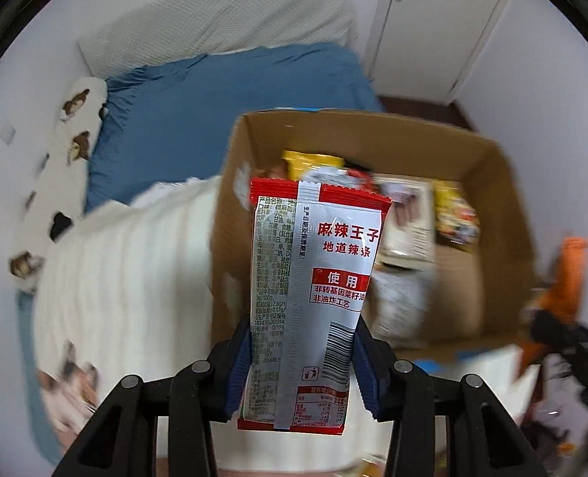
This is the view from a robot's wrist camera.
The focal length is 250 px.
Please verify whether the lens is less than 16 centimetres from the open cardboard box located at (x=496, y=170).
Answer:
No
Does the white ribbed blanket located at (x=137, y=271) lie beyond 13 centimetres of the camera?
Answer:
Yes
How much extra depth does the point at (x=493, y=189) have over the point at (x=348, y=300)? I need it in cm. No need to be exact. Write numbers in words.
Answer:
Sixteen centimetres
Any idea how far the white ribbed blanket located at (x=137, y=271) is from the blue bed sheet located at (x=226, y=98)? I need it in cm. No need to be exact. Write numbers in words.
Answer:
Eighty-six centimetres
